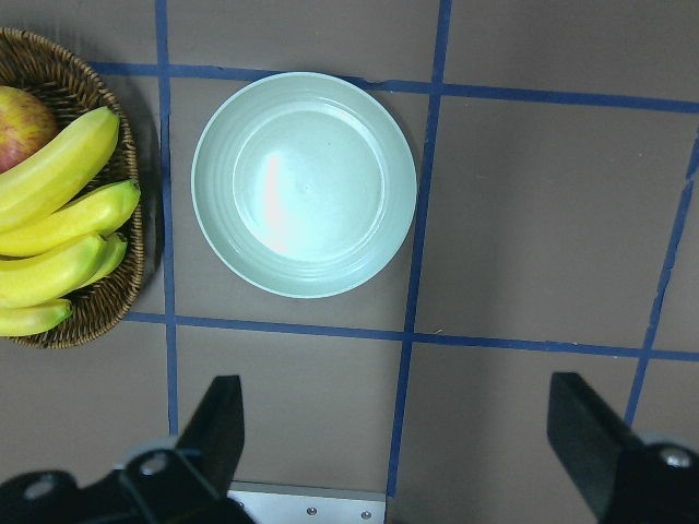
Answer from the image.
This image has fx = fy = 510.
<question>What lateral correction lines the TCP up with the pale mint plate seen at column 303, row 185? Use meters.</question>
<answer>left by 0.069m</answer>
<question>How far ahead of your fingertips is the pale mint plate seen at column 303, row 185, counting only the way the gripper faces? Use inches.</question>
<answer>roughly 12.6in</answer>
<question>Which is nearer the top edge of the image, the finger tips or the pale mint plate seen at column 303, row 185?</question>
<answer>the pale mint plate seen at column 303, row 185</answer>
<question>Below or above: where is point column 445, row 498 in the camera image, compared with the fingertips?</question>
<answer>below</answer>
